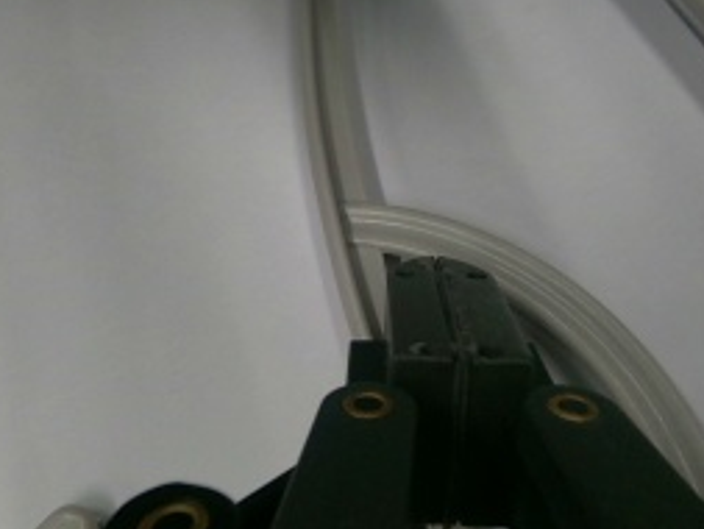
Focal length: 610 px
(1) So how far away from us is pixel (335, 162) in this picture (cm)? A rough figure will do. Number only.
Solution: 13
(2) So how far away from us is pixel (171, 182) in this picture (cm)? A rough figure will do. Number only.
Solution: 14
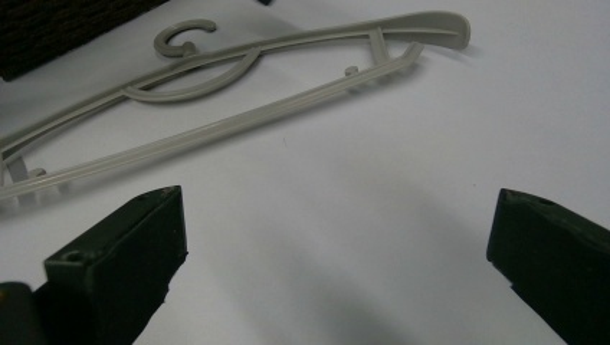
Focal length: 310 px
(3) So how far away from us is pixel (474, 246) in this picture (cm)? A rough figure will do. Number only.
Solution: 16
(4) So how far away from us is pixel (573, 265) in this picture (cm)? A rough figure will do. Number only.
Solution: 6
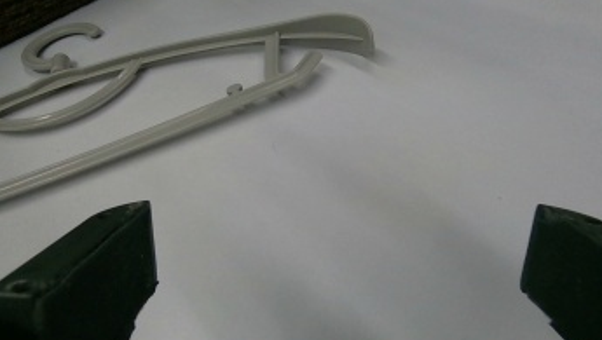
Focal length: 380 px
(5) So how far away from us is pixel (506, 135) in this picture (cm)? A rough figure will do. Number only.
Solution: 21
(6) So how far away from us is pixel (58, 232) in this picture (cm)? A rough figure will do. Number only.
Solution: 20
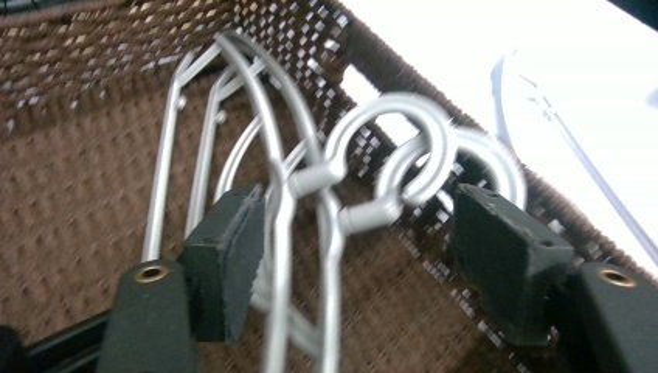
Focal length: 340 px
(7) So how far away from us is pixel (154, 94) in this picture (cm)? A rough figure will do. Number only.
Solution: 27
(8) So how far away from us is pixel (343, 272) in this picture (cm)? A rough figure will do. Number only.
Solution: 22
